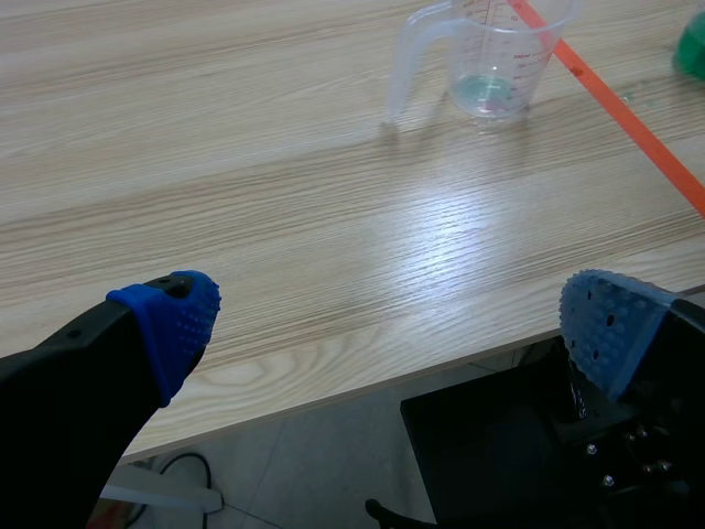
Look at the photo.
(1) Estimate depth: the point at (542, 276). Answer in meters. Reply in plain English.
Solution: Along the camera's viewing axis, the point at (542, 276) is 0.288 m out.
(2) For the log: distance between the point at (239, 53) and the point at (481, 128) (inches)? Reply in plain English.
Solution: The actual distance between the point at (239, 53) and the point at (481, 128) is close to 9.9 in.
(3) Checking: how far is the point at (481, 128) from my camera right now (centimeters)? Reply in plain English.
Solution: From where the picture was taken, the point at (481, 128) is about 36.1 cm away.
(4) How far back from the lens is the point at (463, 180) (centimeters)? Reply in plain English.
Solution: From the viewpoint of this photo, the point at (463, 180) is 33.3 cm away.
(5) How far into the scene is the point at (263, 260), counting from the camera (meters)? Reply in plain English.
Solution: Measured from the camera, the point at (263, 260) is 0.303 m away.
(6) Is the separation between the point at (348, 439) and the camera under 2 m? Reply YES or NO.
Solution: YES
